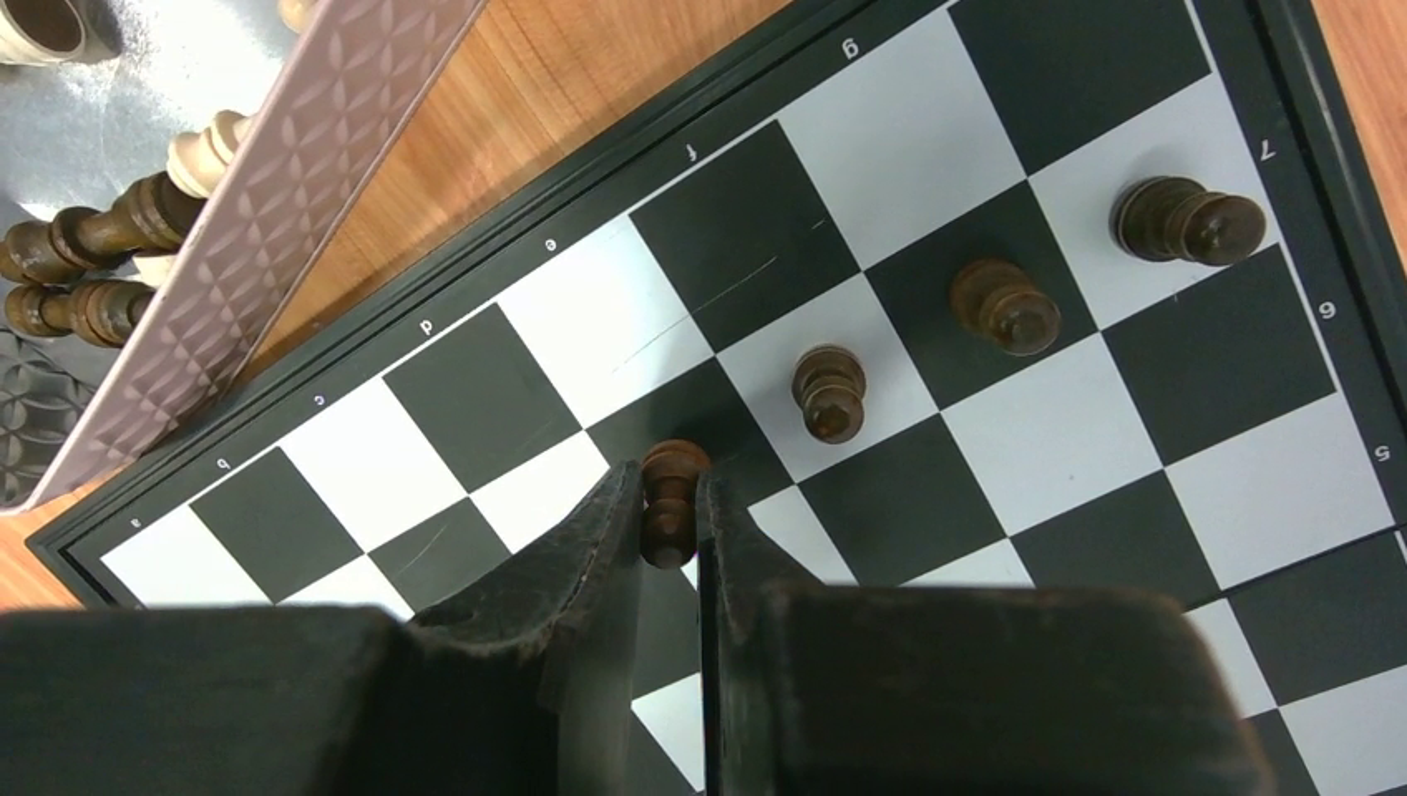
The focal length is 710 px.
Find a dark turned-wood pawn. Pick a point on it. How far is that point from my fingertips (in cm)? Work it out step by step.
Where the fingertips would meet: at (668, 480), depth ≈ 14.9 cm
Dark turned-wood pawn: at (95, 310), depth ≈ 16.4 cm
Ahead = object depth − fingertip depth = 16.4 − 14.9 = 1.5 cm
Right of the fingertips ≈ -13.4 cm
Down from the fingertips ≈ -3.7 cm
Total distance = √(ahead² + right² + down²) = √(1.5² + (-13.4)² + (-3.7)²) = 14.0 cm
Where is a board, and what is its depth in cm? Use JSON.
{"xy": [901, 140], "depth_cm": 13.7}
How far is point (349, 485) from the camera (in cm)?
17.8
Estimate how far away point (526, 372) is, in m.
0.162
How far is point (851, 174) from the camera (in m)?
0.140
